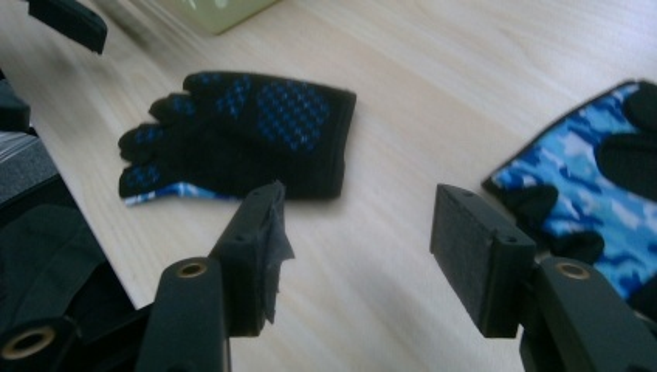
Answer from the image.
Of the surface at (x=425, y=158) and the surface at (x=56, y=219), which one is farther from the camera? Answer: surface at (x=56, y=219)
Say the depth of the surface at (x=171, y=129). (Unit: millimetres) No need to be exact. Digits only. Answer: 184
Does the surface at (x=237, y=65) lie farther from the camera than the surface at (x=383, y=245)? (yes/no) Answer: Yes
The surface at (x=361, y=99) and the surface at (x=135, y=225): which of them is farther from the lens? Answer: surface at (x=361, y=99)
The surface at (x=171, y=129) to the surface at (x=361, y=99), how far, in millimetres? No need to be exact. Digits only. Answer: 108
